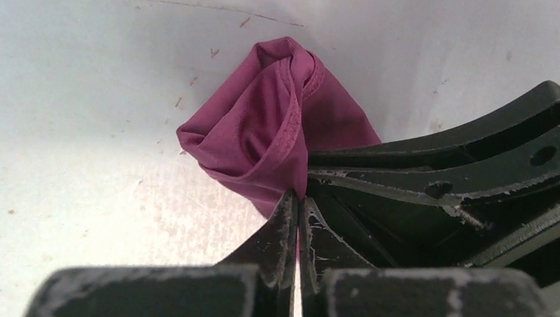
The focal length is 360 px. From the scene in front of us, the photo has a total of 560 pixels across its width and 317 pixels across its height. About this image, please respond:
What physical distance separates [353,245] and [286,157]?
4.7cm

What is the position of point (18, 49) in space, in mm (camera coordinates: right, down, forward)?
(-94, -40, 135)

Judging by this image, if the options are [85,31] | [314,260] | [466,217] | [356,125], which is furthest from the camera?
[356,125]

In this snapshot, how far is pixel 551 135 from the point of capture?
103mm

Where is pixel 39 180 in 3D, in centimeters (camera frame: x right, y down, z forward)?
(-9.8, 0.9, 15.1)

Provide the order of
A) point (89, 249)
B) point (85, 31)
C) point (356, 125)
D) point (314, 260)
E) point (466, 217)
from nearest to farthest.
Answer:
point (314, 260) < point (466, 217) < point (85, 31) < point (89, 249) < point (356, 125)

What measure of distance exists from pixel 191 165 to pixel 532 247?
5.51 inches

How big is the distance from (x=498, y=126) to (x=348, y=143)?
0.249 feet

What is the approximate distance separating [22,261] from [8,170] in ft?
0.14

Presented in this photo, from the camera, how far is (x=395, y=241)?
14.4 cm

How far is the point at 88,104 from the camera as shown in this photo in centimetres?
14.9

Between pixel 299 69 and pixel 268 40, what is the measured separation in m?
0.03

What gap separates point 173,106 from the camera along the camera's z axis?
161mm

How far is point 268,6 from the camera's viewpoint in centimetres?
16.1

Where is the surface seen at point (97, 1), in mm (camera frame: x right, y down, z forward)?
(-68, -59, 139)

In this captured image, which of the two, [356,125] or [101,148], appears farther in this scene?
[356,125]

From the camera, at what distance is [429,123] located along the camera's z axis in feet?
0.72

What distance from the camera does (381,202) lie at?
0.14m

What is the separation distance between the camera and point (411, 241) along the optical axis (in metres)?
0.14

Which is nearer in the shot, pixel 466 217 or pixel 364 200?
pixel 466 217

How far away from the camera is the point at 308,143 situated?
0.582ft

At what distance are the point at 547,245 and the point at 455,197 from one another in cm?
3.3

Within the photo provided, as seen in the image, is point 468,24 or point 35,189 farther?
point 468,24
